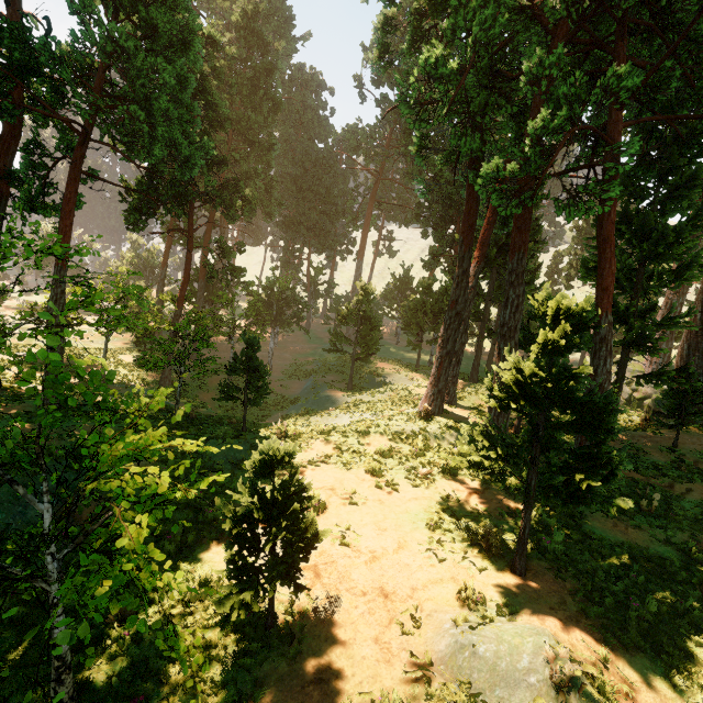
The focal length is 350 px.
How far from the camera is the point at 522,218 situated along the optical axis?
11.6 m

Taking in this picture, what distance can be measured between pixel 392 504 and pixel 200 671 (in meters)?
5.83

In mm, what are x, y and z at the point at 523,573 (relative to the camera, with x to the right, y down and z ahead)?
(3777, 4887, 7723)

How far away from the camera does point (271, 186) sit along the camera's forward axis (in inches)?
1308

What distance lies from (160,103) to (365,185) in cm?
5376

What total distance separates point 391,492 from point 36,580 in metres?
8.32

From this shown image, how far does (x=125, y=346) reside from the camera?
3431 centimetres

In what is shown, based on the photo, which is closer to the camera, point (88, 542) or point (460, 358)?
point (88, 542)

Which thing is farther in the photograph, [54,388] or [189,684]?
[54,388]

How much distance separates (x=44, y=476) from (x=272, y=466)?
293cm

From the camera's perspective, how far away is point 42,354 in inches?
148

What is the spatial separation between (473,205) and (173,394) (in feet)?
73.6

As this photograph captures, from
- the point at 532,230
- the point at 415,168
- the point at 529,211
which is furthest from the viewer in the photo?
the point at 415,168

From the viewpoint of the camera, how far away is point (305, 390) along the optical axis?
28.4 meters

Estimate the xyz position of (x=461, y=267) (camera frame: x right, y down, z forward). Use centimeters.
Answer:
(466, -355, 1484)

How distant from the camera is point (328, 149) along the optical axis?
5056cm

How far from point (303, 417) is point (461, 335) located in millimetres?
11081

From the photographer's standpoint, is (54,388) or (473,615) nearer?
(54,388)

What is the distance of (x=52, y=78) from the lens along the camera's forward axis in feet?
49.4

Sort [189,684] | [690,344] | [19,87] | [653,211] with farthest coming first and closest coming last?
[690,344]
[19,87]
[653,211]
[189,684]

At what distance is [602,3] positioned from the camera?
9.91 m

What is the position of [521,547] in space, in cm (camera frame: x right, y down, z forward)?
(372, 430, 771)

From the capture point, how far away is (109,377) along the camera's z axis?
3.97 meters
